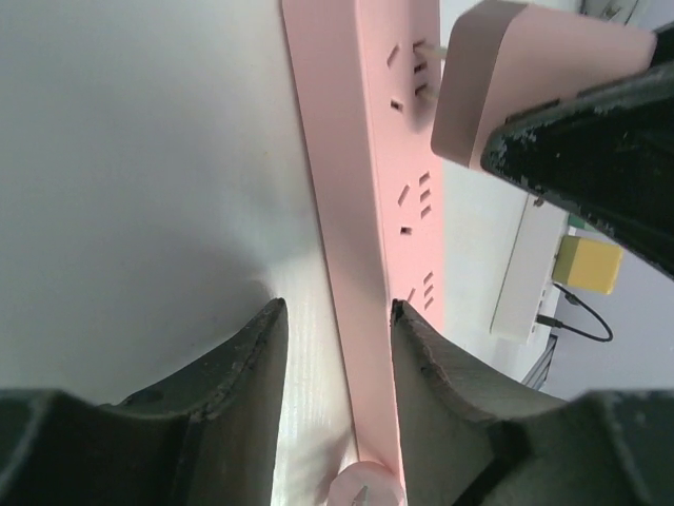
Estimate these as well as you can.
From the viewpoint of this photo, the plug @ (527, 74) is 11.1 centimeters away.
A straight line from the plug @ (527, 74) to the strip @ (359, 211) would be 6.1 centimeters long.
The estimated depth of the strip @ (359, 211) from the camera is 14.4 centimeters.
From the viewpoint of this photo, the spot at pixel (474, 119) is 12.3 centimeters away.
